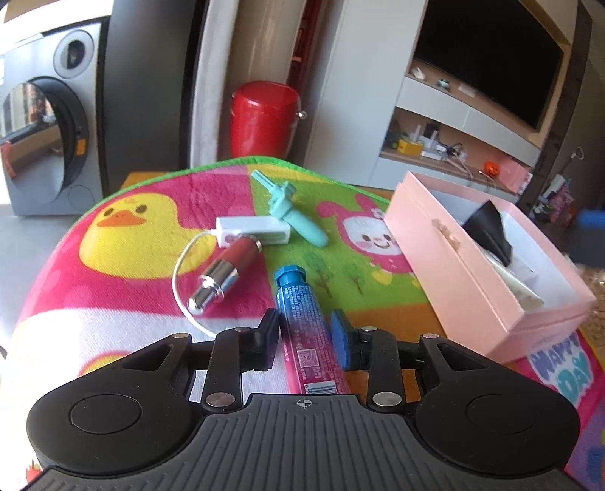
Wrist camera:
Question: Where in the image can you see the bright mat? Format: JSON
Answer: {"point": [125, 212]}

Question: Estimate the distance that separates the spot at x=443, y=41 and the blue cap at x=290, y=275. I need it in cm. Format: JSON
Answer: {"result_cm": 186.1}

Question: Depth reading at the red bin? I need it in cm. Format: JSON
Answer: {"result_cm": 87.6}

